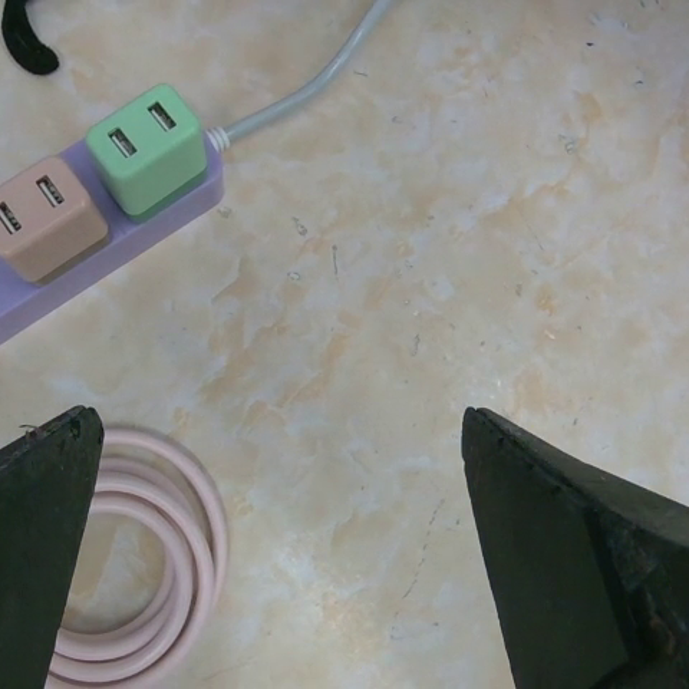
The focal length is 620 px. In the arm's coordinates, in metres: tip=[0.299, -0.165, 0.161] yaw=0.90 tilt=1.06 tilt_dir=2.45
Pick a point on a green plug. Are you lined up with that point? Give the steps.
Green plug: at (145, 142)
Going straight down, the gripper lands at: (266, 445)
Gap right in the picture: about -0.047 m
Gap up in the picture: about 0.108 m
Picture right, in the arm's axes = (cos(yaw), sin(yaw)) = (cos(0.90), sin(0.90)) = (0.622, 0.783)
Picture up, in the arm's axes = (-sin(yaw), cos(yaw)) = (-0.783, 0.622)
Move = gap right * picture right + gap up * picture up = -0.047 * (0.622, 0.783) + 0.108 * (-0.783, 0.622) = (-0.114, 0.030) m
Goal = tip + move = (0.299, -0.165) + (-0.114, 0.030) = (0.185, -0.135) m
Length of the move = sqrt((-0.114)^2 + 0.030^2) = 0.118 m
Lined up (within 0.02 m)? 0.118 >= 0.02, so no
